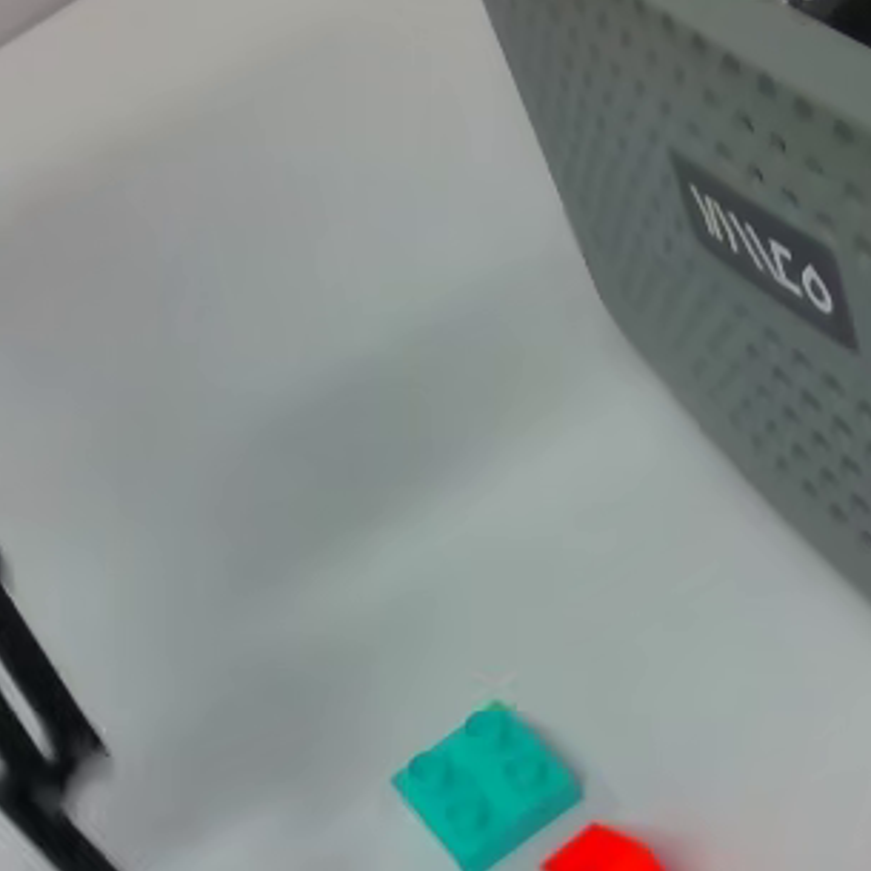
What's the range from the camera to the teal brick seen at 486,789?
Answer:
38.2 centimetres
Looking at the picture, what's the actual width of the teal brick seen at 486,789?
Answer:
3.2 centimetres
